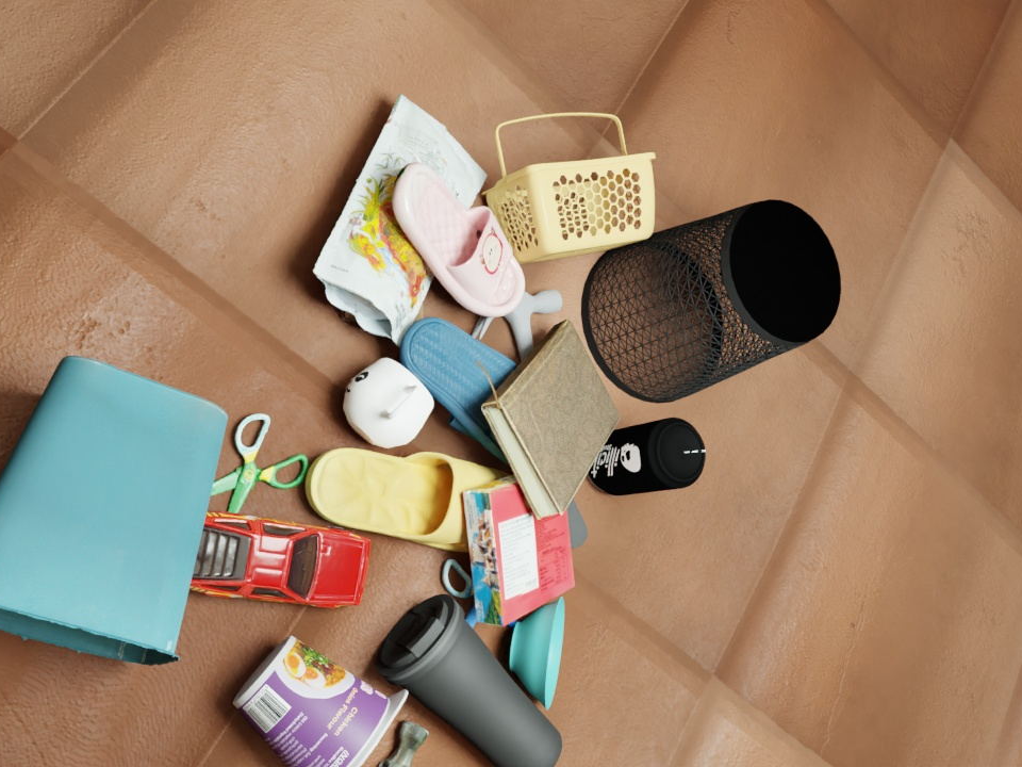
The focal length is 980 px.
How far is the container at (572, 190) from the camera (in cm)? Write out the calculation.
Edge pixels: (484, 193), (655, 193)
Actual size parallel to the image plane ≈ 20.6 cm
Apparent size = 655 − 484 = 171 px
Depth = focal length × actual size ÷ apparent size = 980 × 20.6 ÷ 171 = 118.1 cm
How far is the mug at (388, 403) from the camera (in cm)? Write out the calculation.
Edge pixels: (352, 377), (416, 437)
Actual size parallel to the image plane ≈ 9.2 cm
Apparent size = √((416 − 352)² + (437 − 377)²) = 88 px
Depth = focal length × actual size ÷ apparent size = 980 × 9.2 ÷ 88 = 102.5 cm
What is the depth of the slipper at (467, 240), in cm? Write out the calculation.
Edge pixels: (407, 165), (509, 313)
Actual size parallel to the image plane ≈ 19.8 cm
Apparent size = √((509 − 407)² + (313 − 165)²) = 180 px
Depth = focal length × actual size ÷ apparent size = 980 × 19.8 ÷ 180 = 107.8 cm
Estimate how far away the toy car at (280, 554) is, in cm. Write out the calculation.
Edge pixels: (198, 551), (366, 574)
Actual size parallel to the image plane ≈ 17.0 cm
Apparent size = √((366 − 198)² + (574 − 551)²) = 170 px
Depth = focal length × actual size ÷ apparent size = 980 × 17.0 ÷ 170 = 98.0 cm
